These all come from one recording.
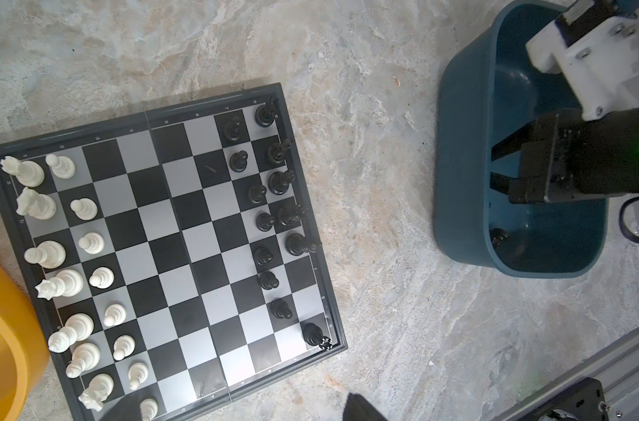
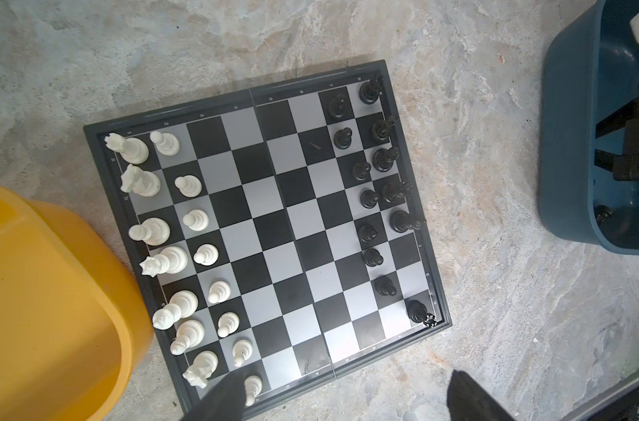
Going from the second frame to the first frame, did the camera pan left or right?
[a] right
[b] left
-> a
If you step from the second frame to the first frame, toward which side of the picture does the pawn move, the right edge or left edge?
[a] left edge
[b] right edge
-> a
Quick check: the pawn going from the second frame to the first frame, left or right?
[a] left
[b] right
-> a
